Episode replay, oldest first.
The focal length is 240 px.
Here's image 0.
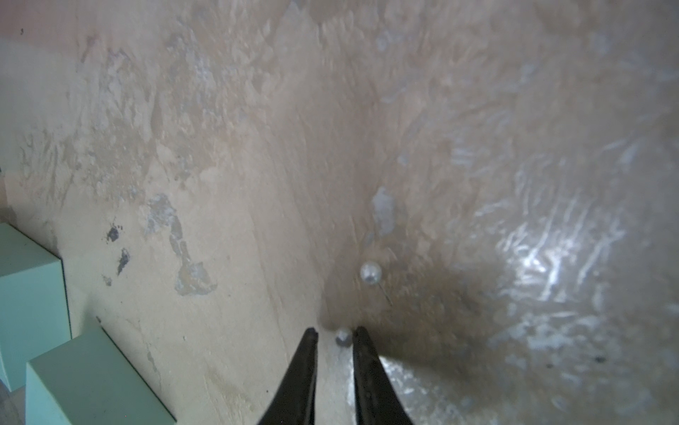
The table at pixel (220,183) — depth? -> Roughly 113 millimetres from the viewpoint.
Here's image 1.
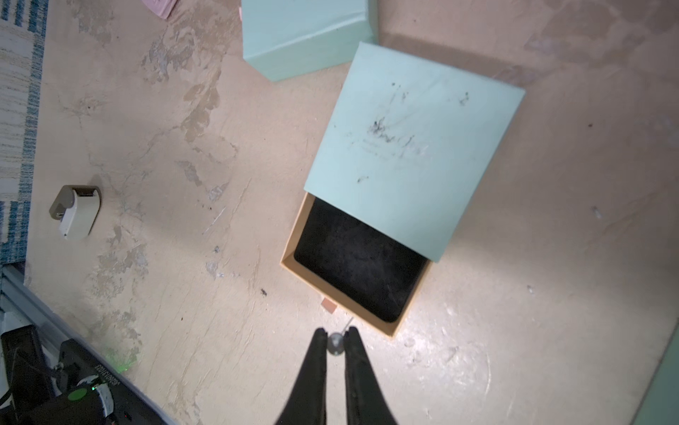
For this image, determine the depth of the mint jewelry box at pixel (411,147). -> Around 135 millimetres.
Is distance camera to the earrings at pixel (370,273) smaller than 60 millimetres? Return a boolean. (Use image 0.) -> False
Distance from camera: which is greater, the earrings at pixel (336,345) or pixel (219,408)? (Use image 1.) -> That would be pixel (219,408).
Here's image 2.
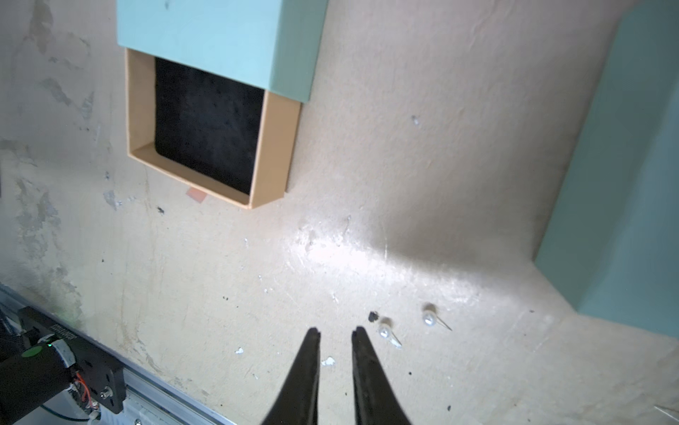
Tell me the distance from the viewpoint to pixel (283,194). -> It's about 143 millimetres away.
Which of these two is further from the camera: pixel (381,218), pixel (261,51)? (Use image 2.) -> That would be pixel (381,218).
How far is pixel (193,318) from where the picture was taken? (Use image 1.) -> It's roughly 250 millimetres from the lens.
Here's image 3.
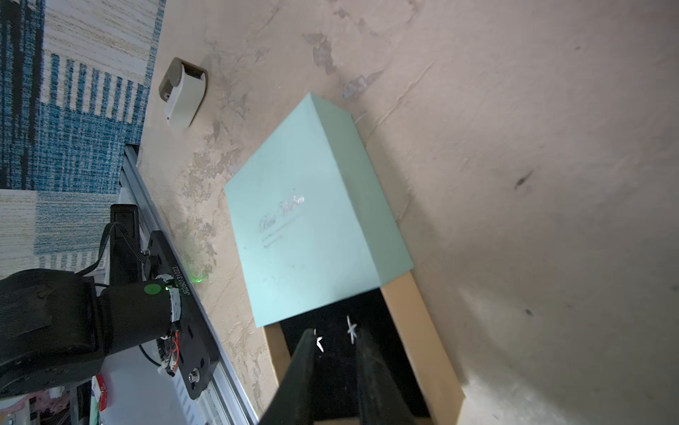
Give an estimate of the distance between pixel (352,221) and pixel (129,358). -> Around 529 millimetres, point to point.
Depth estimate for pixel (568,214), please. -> Roughly 88 millimetres from the viewpoint.
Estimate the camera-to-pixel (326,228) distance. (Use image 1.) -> About 171 millimetres from the camera.
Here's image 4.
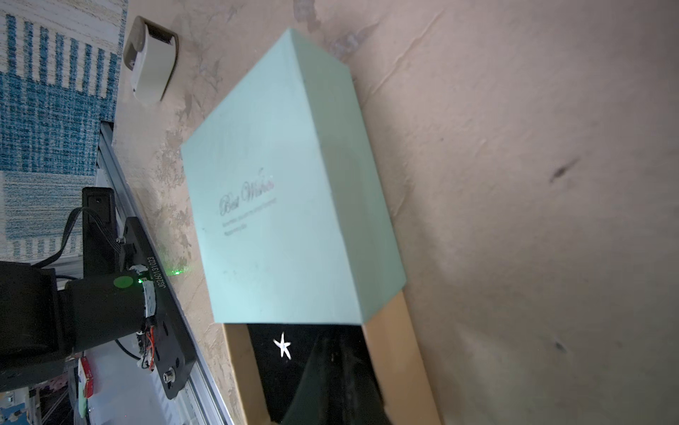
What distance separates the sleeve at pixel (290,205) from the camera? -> Estimated at 83 millimetres.
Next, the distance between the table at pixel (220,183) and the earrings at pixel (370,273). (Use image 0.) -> Around 79 millimetres.
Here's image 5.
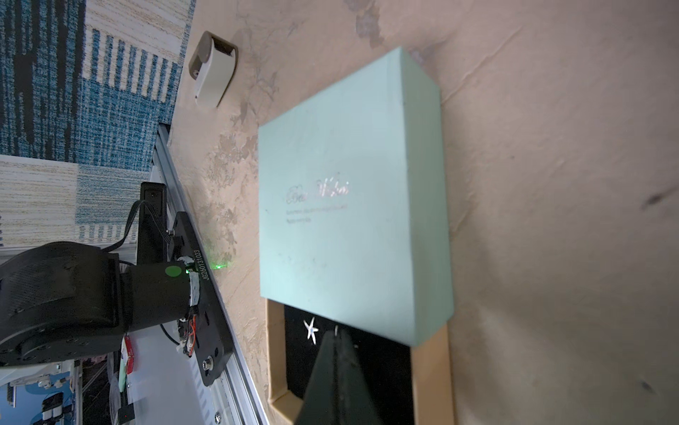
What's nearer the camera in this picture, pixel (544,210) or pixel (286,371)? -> Pixel (544,210) is the nearer one.
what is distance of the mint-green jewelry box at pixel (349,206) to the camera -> 90 millimetres from the camera.
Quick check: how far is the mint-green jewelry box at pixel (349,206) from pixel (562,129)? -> I'd say 75 millimetres.
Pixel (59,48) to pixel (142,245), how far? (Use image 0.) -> Best guess: 123 millimetres.
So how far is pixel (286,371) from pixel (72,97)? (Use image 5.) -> Straight line: 500 millimetres.
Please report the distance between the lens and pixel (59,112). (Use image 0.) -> That's 157 millimetres.
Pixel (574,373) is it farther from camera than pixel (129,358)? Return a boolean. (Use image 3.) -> False
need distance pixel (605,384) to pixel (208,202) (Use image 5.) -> ~314 millimetres
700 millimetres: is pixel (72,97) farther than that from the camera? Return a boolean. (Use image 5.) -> False
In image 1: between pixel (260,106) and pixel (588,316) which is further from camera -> Probably pixel (260,106).
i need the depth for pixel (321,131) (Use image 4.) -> That's 79 millimetres.
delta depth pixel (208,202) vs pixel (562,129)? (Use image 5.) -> Approximately 199 millimetres.
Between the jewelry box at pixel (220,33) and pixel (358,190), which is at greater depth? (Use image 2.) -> Pixel (358,190) is further away.
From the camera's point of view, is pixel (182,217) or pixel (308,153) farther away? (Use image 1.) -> Pixel (182,217) is farther.
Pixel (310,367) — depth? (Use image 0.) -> Maybe 75 millimetres.
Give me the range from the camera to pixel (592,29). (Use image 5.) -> It's about 75 millimetres away.
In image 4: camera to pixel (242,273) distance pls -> It's roughly 101 millimetres from the lens.
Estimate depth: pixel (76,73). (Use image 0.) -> About 143 millimetres from the camera.
